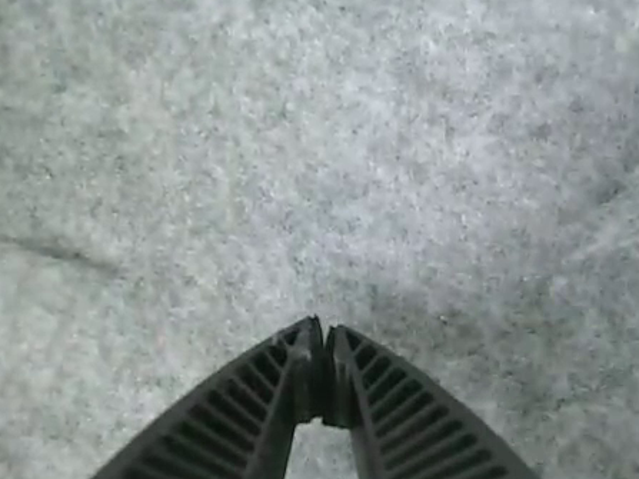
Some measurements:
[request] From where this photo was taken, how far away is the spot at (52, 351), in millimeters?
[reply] Somewhere near 154 millimeters.
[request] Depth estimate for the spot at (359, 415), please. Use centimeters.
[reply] About 10.5 centimeters.
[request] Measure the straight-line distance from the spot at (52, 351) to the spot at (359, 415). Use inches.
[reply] approx 3.3 inches
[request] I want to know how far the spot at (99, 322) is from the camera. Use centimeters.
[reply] Estimated at 15.4 centimeters.
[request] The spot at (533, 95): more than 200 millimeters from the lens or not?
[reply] No.
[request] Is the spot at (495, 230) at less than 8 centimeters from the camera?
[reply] No.
